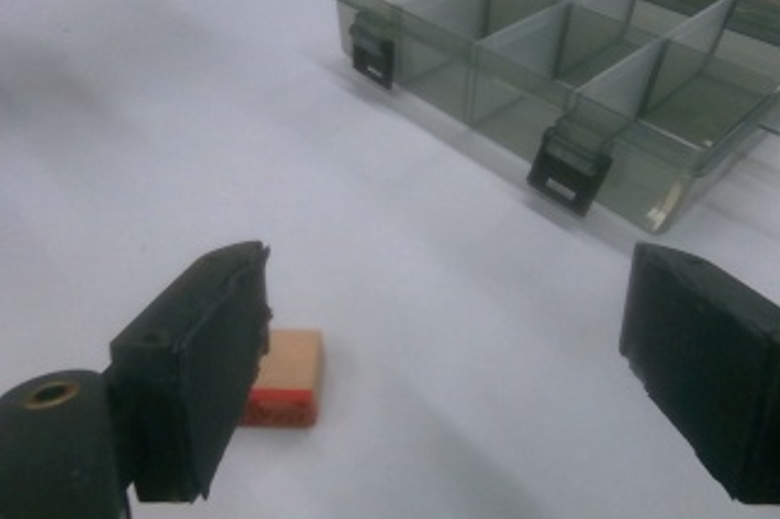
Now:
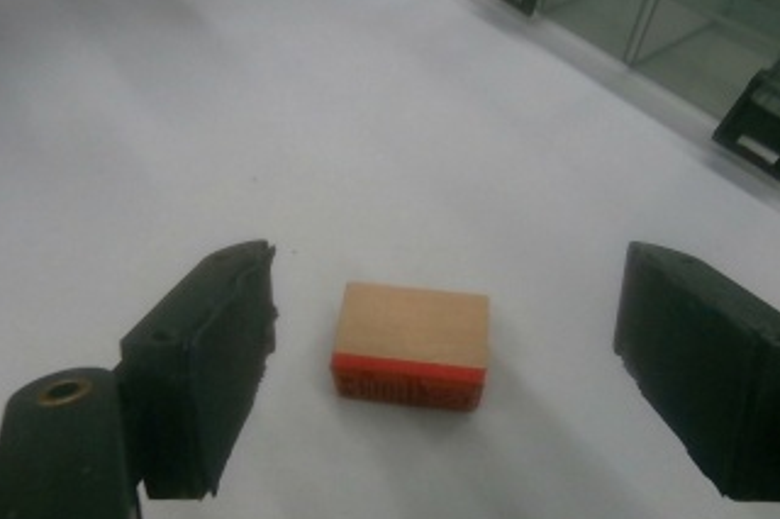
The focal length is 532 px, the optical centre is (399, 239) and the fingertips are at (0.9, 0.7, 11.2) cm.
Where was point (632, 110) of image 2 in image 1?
[472, 164]
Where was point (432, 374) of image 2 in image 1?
[268, 397]
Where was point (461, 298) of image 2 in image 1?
[297, 333]
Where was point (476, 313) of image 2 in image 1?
[309, 344]
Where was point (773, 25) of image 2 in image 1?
[556, 91]
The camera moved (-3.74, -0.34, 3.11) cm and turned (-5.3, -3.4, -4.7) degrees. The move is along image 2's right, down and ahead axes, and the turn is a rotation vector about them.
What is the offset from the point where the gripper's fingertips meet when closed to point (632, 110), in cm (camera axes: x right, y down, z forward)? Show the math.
In image 1: (472, 164)
Lens distortion: small
Corrected for the turn = (472, 164) rotated by (5.3, 3.4, 4.7) degrees = (514, 120)
Shift in x = 514 - 632 = -118 px
Pixels from centre = 514 - 399 = 115 px
Depth = (focal length · move right - pixels from centre · move ahead) / shift = (532 · (-3.74) - 115 · 3.11) / (-118) = (-1989.68 - 357.65) / (-118) = -2347.33 / (-118) = 19.9 cm
Right of the camera = (x - centre x) · depth / focal length = (632 - 399) · 19.9 / 532 = 8.7 cm
Down from the camera = (y - centre y) · depth / focal length = (110 - 239) · 19.9 / 532 = -4.8 cm
Offset = (right, down, depth) - fingertips = (8.7, -4.8, 19.9) - (0.9, 0.7, 11.2) = (7.8, -5.5, 8.7) cm
Between the fingers? no
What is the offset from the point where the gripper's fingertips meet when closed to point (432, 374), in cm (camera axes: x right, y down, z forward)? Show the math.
In image 1: (268, 397)
Lens distortion: small
Corrected for the turn = (268, 397) rotated by (5.3, 3.4, 4.7) degrees = (293, 334)
Shift in x = 293 - 432 = -139 px
Pixels from centre = 293 - 399 = -106 px
Depth = (focal length · move right - pixels from centre · move ahead) / shift = (532 · (-3.74) - (-106) · 3.11) / (-139) = (-1989.68 - (-329.66)) / (-139) = -1660.02 / (-139) = 11.9 cm
Right of the camera = (x - centre x) · depth / focal length = (432 - 399) · 11.9 / 532 = 0.7 cm
Down from the camera = (y - centre y) · depth / focal length = (374 - 239) · 11.9 / 532 = 3.0 cm
Offset = (right, down, depth) - fingertips = (0.7, 3.0, 11.9) - (0.9, 0.7, 11.2) = (-0.2, 2.3, 0.7) cm
Between the fingers? no
